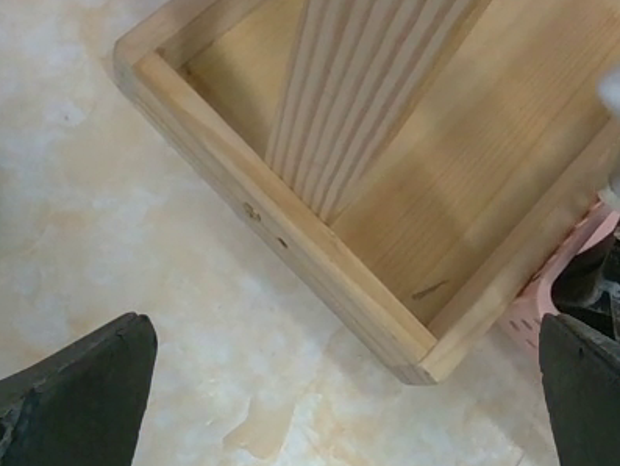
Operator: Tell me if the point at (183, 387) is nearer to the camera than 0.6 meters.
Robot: yes
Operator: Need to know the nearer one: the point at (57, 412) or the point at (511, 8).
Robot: point at (57, 412)
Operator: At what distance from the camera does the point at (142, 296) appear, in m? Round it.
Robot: 0.37
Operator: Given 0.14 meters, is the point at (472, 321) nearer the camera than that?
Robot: no
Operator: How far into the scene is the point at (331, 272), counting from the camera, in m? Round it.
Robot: 0.34
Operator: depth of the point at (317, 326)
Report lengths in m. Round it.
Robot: 0.38
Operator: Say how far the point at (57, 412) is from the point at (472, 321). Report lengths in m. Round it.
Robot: 0.27
